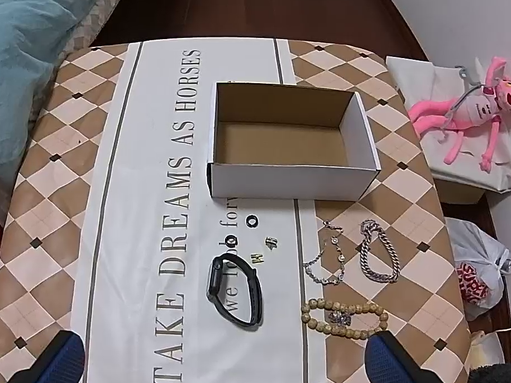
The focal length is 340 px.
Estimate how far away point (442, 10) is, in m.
0.867
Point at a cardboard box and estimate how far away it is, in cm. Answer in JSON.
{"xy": [280, 142], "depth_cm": 41.7}
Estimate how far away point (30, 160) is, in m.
0.408
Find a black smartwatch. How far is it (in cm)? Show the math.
Position in the image: (214, 281)
Endpoints: (234, 254), (234, 324)
Size in pixels = 324 - 254 = 70 px
Actual size ≈ 6.9 cm
Depth = focal length × actual size / size in pixels = 340 × 6.9 / 70 = 33.5 cm
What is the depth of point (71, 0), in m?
0.459
